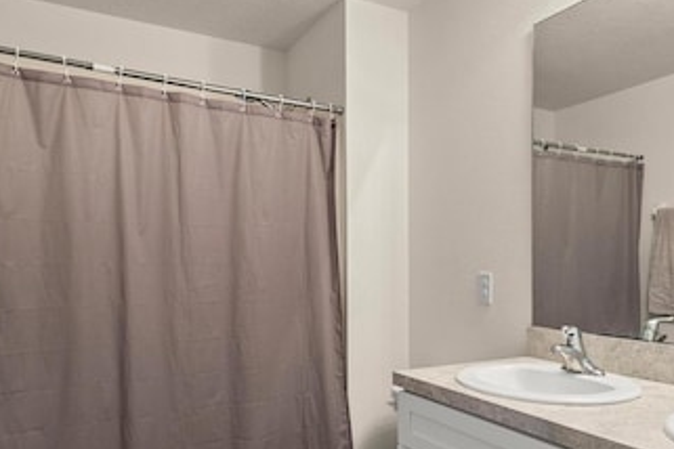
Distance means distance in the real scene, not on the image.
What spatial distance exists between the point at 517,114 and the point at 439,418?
42.4 inches

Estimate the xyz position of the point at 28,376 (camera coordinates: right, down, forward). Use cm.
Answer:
(-98, 51, 210)

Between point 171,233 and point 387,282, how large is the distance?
89 centimetres

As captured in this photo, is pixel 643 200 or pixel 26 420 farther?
pixel 26 420

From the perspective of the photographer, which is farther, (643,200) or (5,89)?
(5,89)

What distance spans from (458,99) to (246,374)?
4.47 ft

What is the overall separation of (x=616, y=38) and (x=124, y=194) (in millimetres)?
1737

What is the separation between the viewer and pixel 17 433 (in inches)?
81.3

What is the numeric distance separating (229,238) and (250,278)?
18 centimetres

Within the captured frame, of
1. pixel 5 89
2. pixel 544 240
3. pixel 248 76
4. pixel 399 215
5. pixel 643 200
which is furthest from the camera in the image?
pixel 248 76

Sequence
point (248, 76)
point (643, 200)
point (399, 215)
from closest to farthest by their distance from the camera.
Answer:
point (643, 200)
point (399, 215)
point (248, 76)

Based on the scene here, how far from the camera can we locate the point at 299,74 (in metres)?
2.97

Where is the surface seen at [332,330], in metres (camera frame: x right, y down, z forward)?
(0.00, 0.45, 2.46)

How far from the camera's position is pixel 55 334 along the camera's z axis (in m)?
2.15

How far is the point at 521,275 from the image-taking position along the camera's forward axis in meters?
1.90

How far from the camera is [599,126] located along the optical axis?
1639 mm

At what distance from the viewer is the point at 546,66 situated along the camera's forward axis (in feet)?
5.90

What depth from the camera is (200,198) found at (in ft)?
7.78

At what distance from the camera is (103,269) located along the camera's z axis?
2232 millimetres

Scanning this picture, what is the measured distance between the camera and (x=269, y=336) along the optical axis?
239 cm

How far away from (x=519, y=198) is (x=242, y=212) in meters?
1.10

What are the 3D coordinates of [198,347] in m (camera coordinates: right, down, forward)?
(-0.50, 0.47, 2.30)
